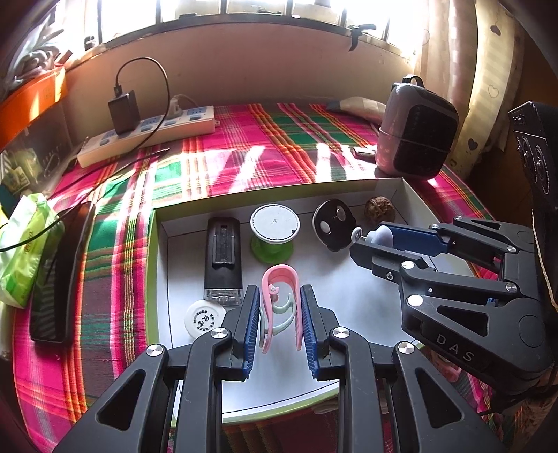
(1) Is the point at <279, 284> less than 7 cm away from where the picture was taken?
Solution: No.
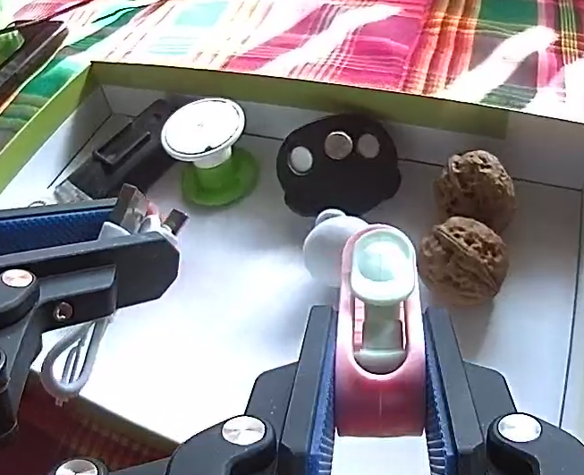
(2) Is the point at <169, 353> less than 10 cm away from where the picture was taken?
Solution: No.
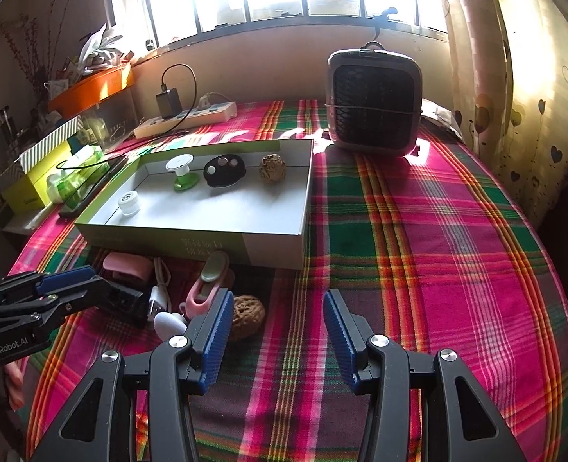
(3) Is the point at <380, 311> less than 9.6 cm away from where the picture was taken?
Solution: No.
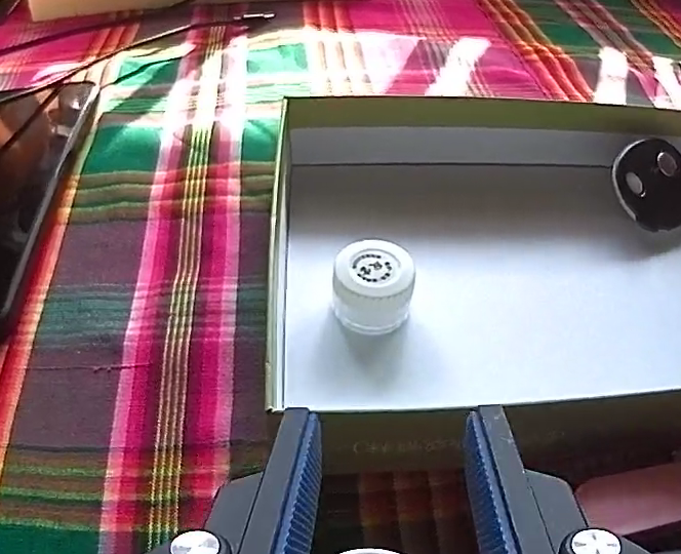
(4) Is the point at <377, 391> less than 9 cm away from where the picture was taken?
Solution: No.
